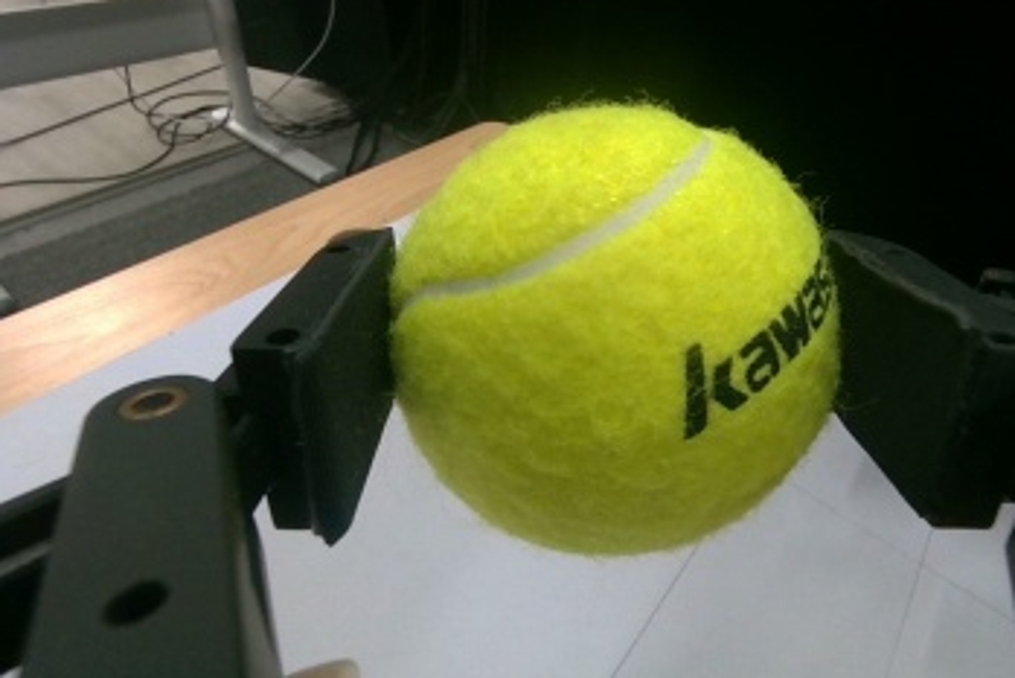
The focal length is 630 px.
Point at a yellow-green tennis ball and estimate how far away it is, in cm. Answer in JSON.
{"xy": [615, 295], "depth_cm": 6.2}
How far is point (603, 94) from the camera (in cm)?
142.4
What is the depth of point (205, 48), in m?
1.705
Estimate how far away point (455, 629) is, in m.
0.259
